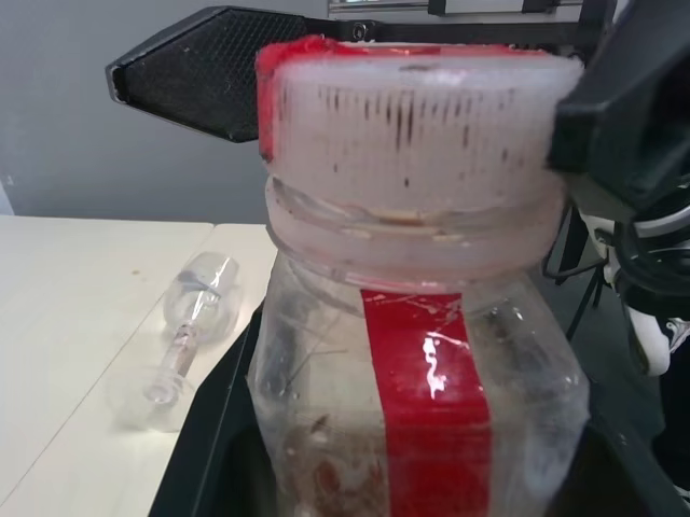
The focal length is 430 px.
farther item, the surface at <138, 294> vs the surface at <665, 180>	surface at <138, 294>
foreground pick, the surface at <193, 358> vs the surface at <671, 180>	surface at <671, 180>
depth to the surface at <451, 22> (cm)	10.4
which farther the surface at <228, 65> or the surface at <194, 330>	surface at <194, 330>
